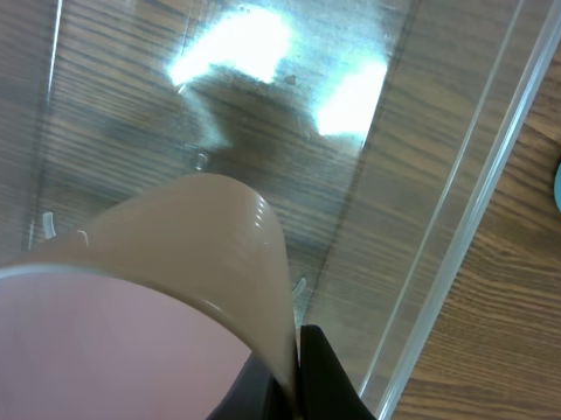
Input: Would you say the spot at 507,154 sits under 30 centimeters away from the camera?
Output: yep
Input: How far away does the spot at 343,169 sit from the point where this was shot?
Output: 20.2 centimeters
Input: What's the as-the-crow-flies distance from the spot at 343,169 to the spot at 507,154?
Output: 9.1 centimeters
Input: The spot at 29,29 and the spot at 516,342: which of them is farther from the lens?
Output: the spot at 516,342
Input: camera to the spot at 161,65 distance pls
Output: 18.7 centimeters
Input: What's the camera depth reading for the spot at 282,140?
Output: 19.8 centimeters
